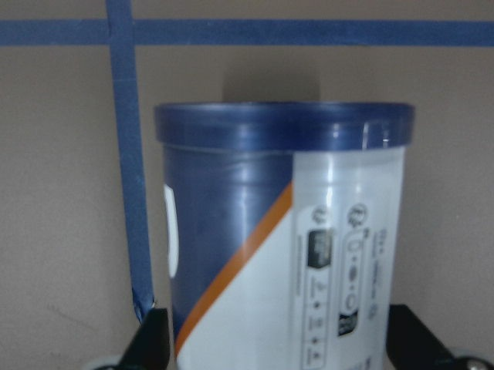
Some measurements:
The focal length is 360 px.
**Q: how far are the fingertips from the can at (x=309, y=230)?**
It measures 3.4 in.

